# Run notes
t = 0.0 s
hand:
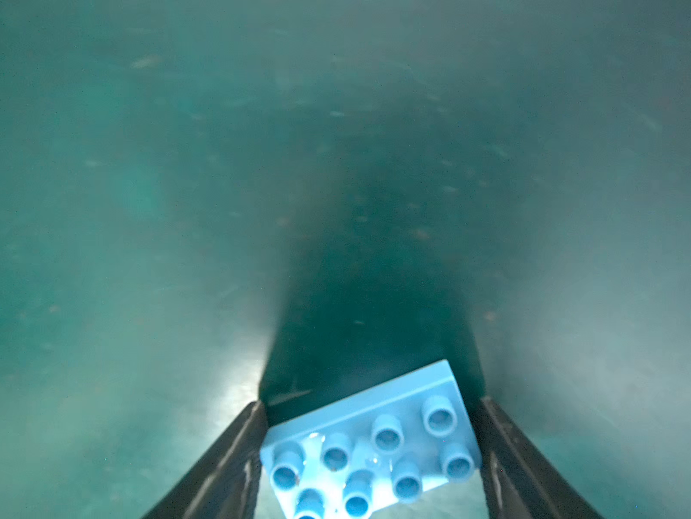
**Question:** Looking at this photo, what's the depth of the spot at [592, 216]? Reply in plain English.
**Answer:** I'd say 8.0 cm.

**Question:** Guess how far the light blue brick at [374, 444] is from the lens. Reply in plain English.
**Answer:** It's about 7.5 cm away.

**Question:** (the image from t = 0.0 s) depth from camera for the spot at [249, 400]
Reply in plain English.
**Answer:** The depth is 9.7 cm.

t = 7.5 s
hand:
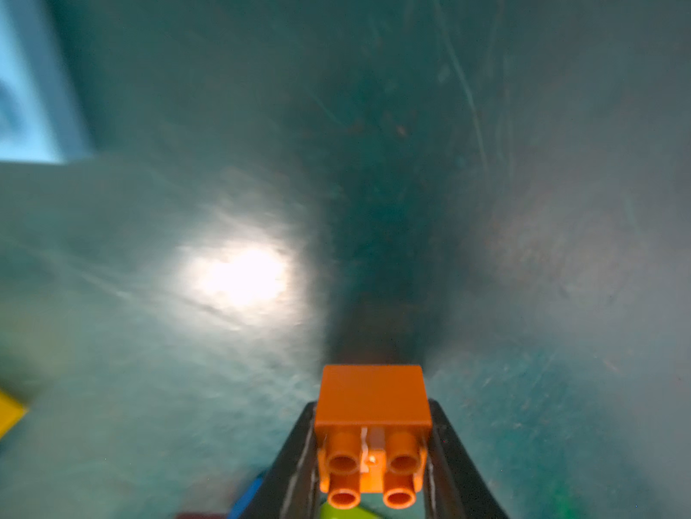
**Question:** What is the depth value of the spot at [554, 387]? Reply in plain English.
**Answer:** Close to 11.0 cm.

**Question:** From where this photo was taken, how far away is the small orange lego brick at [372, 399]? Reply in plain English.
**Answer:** Its depth is about 8.4 cm.

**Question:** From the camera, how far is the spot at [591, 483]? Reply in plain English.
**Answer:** It's roughly 13.7 cm from the lens.

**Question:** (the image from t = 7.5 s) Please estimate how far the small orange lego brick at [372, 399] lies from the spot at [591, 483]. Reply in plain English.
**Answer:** Best guess: 14.1 cm.

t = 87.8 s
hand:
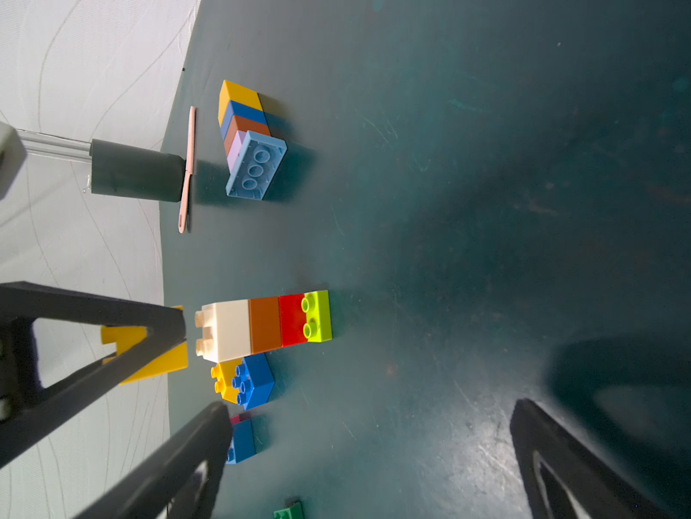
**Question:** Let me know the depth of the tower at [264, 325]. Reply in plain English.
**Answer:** 18.9 cm or so.

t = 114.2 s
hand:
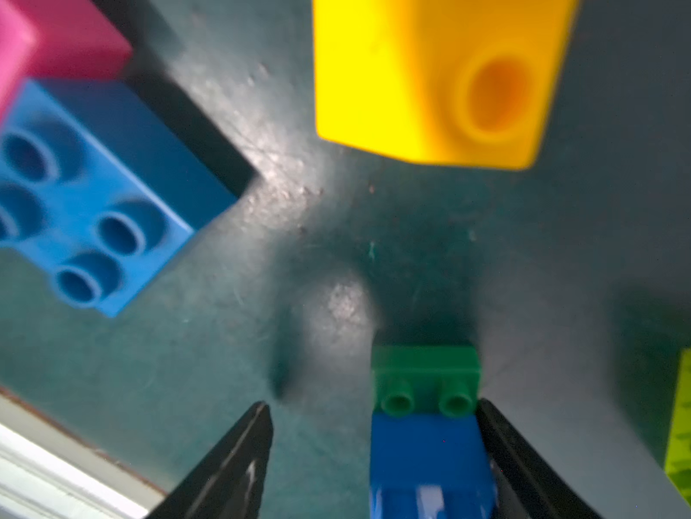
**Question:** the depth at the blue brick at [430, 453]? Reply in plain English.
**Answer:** 7.6 cm from the camera.

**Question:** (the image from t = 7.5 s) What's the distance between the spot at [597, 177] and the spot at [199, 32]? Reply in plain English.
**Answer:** Close to 10.6 cm.

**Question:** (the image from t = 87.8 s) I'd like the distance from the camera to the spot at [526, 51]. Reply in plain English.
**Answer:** I'd estimate 10.9 cm.

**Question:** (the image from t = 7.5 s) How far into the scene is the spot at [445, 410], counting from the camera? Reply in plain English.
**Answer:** Roughly 11.6 cm from the viewpoint.

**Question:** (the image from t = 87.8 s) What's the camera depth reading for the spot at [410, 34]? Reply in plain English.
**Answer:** Approximately 15.3 cm.

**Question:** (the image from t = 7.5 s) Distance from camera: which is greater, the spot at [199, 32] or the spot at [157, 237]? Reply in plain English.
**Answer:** That's the spot at [157, 237].

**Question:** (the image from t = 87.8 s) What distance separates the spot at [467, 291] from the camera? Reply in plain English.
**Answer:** I'd say 12.6 cm.

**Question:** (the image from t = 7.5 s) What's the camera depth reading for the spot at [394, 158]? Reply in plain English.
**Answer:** 7.6 cm, roughly.

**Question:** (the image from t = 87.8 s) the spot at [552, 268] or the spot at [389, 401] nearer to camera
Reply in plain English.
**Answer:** Should be the spot at [552, 268].

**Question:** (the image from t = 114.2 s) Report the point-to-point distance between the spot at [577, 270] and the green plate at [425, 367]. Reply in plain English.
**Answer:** Close to 4.8 cm.

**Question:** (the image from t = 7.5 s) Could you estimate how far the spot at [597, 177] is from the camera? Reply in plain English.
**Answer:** The depth is 7.6 cm.

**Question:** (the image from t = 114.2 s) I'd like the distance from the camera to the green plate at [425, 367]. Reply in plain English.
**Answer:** Somewhere near 8.0 cm.

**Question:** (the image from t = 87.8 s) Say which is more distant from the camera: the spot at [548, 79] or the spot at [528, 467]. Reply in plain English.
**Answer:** The spot at [548, 79] lies farther out.

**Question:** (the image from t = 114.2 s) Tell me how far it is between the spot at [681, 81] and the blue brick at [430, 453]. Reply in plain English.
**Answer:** Roughly 9.7 cm.

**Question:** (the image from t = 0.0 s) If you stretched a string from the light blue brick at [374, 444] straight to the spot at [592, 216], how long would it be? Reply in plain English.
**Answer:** It comes to 8.6 cm.

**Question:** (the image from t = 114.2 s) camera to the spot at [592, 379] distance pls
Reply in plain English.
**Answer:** I'd say 9.2 cm.

